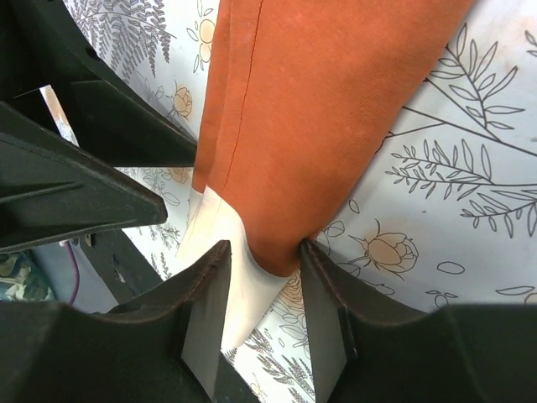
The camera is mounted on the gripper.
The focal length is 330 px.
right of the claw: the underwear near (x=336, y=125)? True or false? True
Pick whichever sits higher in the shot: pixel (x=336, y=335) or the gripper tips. In the shot, the gripper tips appear higher than pixel (x=336, y=335).
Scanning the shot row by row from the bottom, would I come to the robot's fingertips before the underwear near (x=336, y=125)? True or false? True.
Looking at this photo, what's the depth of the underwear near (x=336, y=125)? Its depth is about 11.1 cm.
